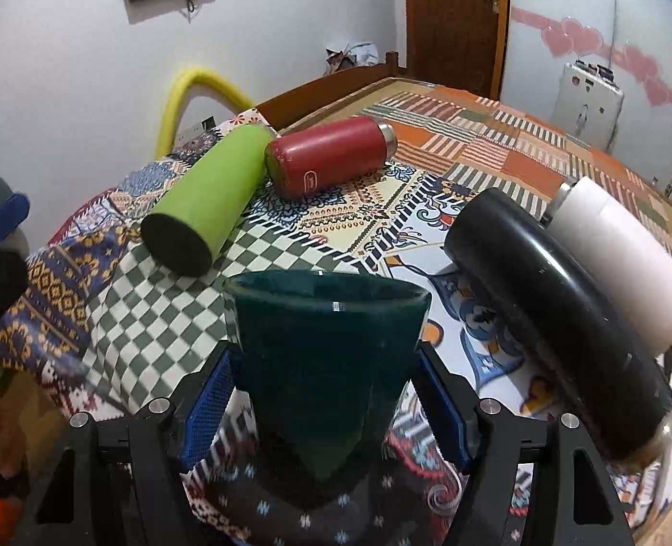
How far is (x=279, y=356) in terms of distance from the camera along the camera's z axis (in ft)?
0.279

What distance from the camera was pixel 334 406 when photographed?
88mm

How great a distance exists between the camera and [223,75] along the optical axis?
1.094m

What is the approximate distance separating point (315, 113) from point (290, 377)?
0.939m

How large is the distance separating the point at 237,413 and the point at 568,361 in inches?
7.38

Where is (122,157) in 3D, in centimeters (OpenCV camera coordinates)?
(-84.6, -46.7, 89.4)

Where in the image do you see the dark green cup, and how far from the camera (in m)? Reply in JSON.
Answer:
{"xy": [326, 359], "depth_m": 0.082}

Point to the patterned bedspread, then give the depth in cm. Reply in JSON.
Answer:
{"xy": [379, 205], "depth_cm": 26.5}

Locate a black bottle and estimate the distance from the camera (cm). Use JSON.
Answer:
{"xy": [552, 311], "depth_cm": 12.7}

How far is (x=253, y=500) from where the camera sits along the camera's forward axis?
0.116 metres

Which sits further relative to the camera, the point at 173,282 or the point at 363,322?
the point at 173,282

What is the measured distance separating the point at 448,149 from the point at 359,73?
55.7 cm

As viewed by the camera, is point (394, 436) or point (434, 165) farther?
point (434, 165)

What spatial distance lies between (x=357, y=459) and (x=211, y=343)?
121 millimetres

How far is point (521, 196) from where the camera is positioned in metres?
0.551

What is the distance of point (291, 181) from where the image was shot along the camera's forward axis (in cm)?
24.2

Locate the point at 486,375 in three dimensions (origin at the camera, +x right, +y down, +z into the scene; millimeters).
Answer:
(92, 62, 156)

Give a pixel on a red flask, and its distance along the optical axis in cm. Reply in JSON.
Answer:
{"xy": [326, 157], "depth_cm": 24.6}

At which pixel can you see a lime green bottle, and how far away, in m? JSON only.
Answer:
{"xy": [208, 197], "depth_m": 0.199}

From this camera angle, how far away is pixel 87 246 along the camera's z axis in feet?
0.731

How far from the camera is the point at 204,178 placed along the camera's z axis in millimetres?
208

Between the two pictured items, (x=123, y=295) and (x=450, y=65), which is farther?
(x=450, y=65)
